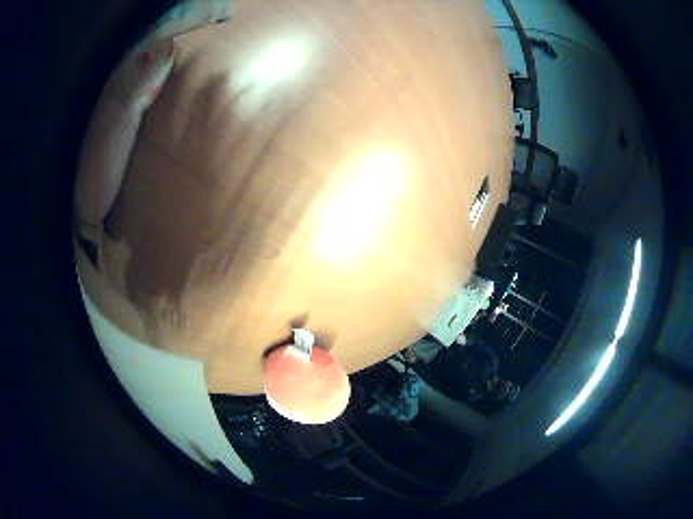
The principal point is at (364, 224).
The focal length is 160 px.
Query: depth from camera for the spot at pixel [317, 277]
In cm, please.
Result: It's roughly 17.1 cm from the lens.
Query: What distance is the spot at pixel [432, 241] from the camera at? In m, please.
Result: 0.323 m from the camera.
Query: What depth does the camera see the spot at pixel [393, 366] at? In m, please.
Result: I'd estimate 1.550 m.
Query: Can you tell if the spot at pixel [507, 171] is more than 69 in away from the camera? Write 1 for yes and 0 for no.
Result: 0
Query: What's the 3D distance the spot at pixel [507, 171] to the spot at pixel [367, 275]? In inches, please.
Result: Estimated: 44.3 in.
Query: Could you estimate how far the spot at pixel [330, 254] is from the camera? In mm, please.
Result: Its depth is about 171 mm.
